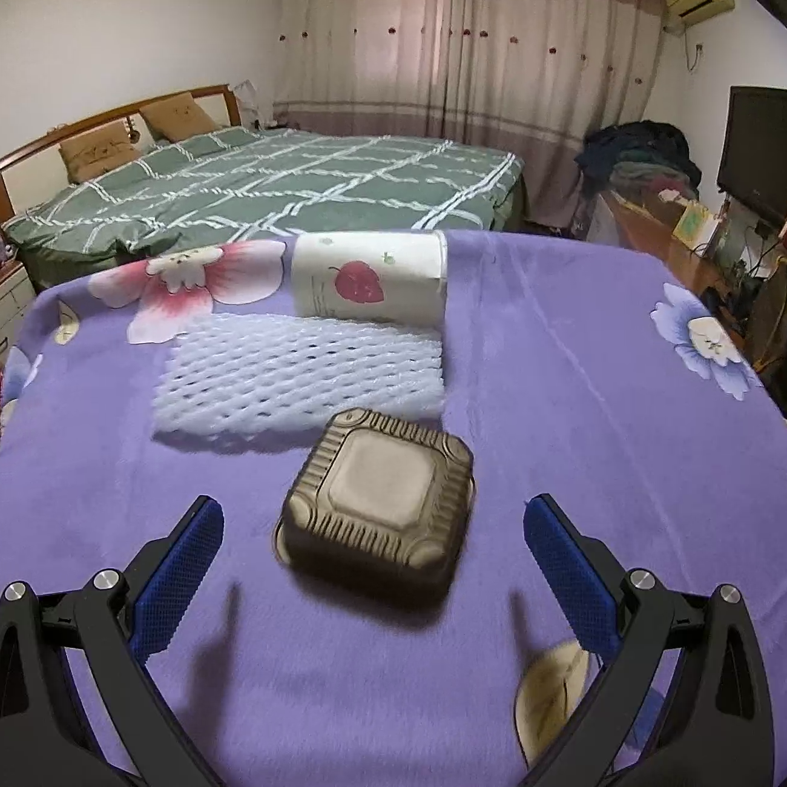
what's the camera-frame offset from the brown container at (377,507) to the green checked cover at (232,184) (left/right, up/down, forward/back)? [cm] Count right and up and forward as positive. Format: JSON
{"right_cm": -48.1, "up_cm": 79.5, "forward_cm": 97.4}
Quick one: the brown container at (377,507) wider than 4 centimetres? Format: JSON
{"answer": true}
